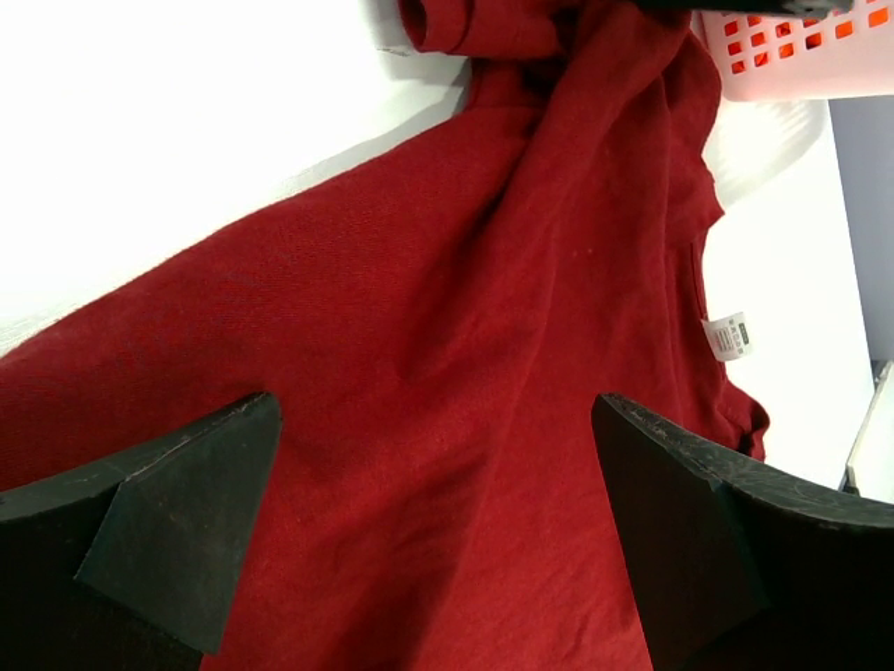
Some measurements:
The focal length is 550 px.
[request] Does a leftward nudge carry the small white tag at x=728, y=334 toward the centre or away from the centre of the image?
[reply] toward the centre
[request] Turning the photo 90 degrees so its right edge becomes the bottom, would the small white tag at x=728, y=334 be above or below the gripper?
[reply] below
